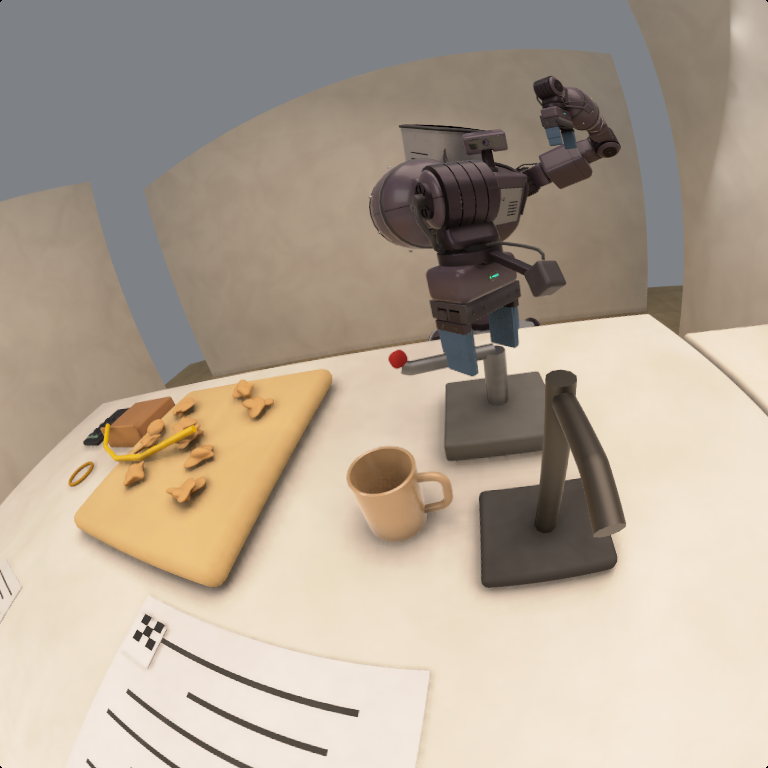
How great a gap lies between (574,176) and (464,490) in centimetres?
118.4

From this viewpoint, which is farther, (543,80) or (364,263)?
(364,263)

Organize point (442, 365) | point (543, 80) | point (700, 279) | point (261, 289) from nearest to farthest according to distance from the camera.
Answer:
point (442, 365) < point (543, 80) < point (700, 279) < point (261, 289)

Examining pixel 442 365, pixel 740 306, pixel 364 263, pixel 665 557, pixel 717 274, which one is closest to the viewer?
pixel 665 557

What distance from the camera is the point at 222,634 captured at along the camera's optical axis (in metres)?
0.278

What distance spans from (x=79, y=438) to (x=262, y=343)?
2.300 meters

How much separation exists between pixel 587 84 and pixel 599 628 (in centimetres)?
322.7

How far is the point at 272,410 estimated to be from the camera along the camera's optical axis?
2.117 ft

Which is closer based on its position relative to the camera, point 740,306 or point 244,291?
point 740,306

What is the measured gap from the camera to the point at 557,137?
0.596 metres

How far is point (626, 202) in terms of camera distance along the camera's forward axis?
6.206ft

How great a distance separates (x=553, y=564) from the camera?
26.4cm

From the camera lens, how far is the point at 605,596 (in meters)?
0.226

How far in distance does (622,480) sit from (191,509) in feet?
2.052

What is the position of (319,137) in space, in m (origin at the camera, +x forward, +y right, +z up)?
(2.093, -0.524, 2.003)

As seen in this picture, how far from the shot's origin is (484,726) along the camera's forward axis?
0.157m

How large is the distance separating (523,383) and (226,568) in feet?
1.785

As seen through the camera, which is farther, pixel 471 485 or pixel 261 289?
pixel 261 289

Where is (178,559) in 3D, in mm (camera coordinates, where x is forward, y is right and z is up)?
(339, -281, -240)

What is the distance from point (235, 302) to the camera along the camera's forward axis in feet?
9.835

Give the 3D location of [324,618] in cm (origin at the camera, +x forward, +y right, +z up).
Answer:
(29.3, -6.6, -26.0)

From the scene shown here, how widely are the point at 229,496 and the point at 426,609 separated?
325 millimetres

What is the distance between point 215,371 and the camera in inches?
137.86
